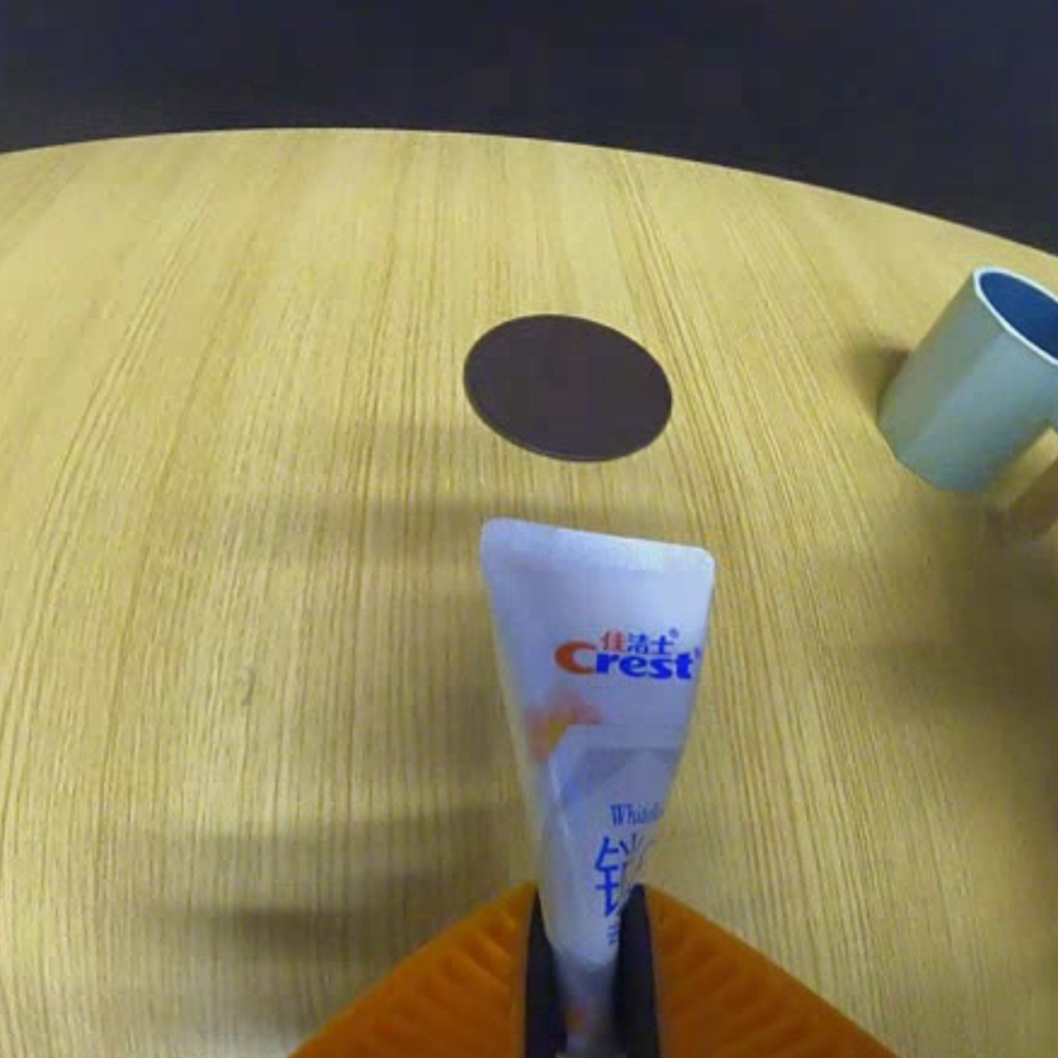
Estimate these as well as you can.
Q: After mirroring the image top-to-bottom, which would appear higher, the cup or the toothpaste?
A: the toothpaste
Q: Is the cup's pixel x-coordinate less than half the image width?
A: no
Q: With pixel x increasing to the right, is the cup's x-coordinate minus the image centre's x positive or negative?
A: positive
